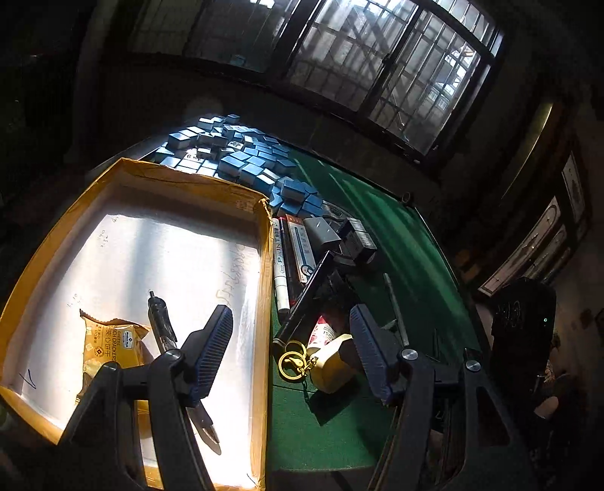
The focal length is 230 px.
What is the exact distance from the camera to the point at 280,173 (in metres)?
0.477

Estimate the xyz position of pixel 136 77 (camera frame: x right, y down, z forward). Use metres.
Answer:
(-1.011, -1.119, 0.962)

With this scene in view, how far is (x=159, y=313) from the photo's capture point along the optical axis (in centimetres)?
17.0

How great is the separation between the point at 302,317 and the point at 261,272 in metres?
0.064

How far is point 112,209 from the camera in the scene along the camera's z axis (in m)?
0.224

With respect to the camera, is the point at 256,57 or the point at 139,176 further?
the point at 256,57

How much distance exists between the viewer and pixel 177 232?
250 millimetres

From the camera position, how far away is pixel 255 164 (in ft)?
1.375

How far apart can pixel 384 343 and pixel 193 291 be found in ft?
0.601

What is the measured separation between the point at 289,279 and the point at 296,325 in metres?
0.064

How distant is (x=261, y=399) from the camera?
5.38 inches

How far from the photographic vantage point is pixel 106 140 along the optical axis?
3.845 feet

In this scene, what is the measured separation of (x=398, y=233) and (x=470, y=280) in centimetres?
158.1

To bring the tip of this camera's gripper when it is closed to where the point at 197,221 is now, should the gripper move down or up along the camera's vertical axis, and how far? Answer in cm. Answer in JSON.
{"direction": "up", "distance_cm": 6.8}

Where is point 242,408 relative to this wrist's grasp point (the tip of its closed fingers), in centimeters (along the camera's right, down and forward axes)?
(-3.9, 9.5, 2.3)

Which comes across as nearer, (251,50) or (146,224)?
(146,224)

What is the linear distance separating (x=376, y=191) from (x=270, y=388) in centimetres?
71.8

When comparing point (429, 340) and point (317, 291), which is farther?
point (429, 340)

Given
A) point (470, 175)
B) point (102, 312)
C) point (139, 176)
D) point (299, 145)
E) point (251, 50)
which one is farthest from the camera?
point (470, 175)

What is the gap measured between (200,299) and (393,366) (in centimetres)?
18.5

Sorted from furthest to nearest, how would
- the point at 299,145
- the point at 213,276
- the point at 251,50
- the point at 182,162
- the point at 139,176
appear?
1. the point at 251,50
2. the point at 299,145
3. the point at 182,162
4. the point at 139,176
5. the point at 213,276

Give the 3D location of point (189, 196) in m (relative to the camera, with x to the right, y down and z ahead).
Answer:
(-0.134, -0.068, 0.284)

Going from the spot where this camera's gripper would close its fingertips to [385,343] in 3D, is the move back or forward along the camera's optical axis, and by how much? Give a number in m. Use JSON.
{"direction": "back", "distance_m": 0.049}

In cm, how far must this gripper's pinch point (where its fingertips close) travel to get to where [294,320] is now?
11.0

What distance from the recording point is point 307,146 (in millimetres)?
1354

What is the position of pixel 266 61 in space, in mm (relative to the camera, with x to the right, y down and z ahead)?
(-160, -1224, 1160)

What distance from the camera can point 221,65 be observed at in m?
1.096
